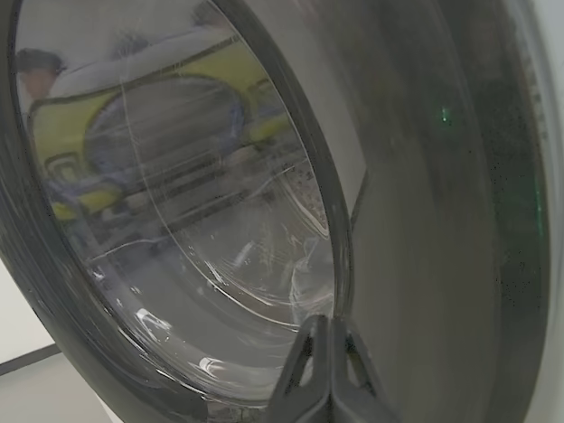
the spot at 530,267 z-depth: 13.8 centimeters.
estimated depth of the spot at 365,19: 13.0 centimeters.
camera depth of the spot at 510,223: 13.7 centimeters.
estimated 3D distance, the spot at 365,19 to the spot at 479,207: 6.7 centimeters.
range to the spot at 479,207: 14.0 centimeters.
